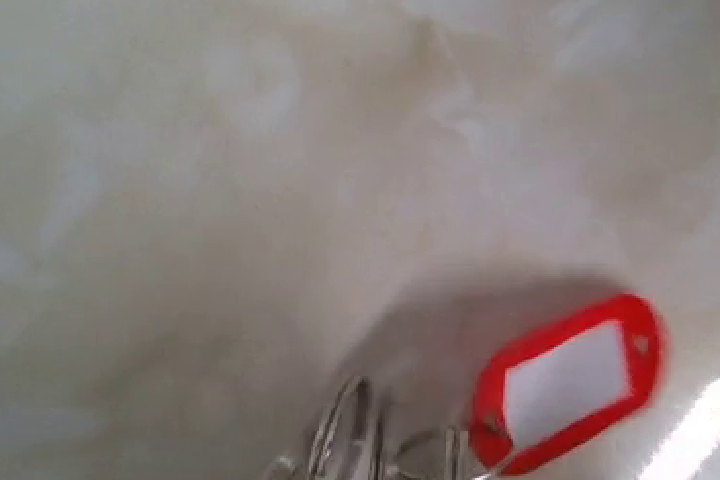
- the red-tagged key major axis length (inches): 1.6
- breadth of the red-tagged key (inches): 0.9
